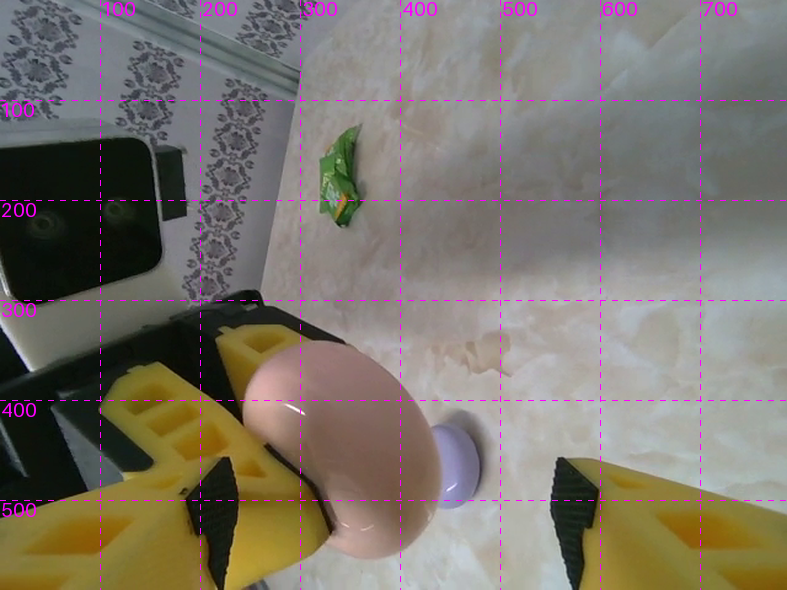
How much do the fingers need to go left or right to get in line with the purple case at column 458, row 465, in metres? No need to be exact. right by 0.04 metres
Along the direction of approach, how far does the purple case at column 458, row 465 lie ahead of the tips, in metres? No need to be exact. 0.14 metres
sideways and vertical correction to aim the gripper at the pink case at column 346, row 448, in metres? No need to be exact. left by 0.01 metres, up by 0.01 metres
